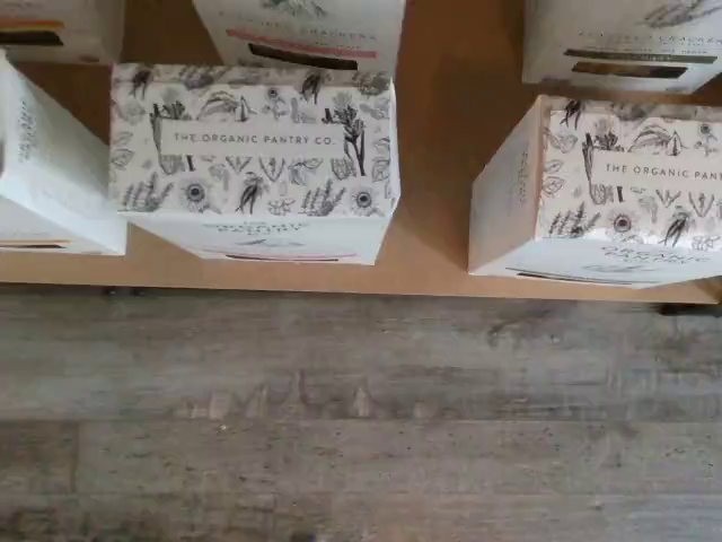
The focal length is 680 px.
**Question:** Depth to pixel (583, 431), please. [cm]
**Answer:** 53.2 cm

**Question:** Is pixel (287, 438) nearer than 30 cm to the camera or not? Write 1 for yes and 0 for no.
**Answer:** 0

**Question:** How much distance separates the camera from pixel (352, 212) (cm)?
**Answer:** 28.9 cm

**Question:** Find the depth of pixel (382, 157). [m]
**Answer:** 0.286 m

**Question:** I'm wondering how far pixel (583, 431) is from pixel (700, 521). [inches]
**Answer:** 4.4 in

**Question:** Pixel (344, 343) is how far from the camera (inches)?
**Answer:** 21.0 in

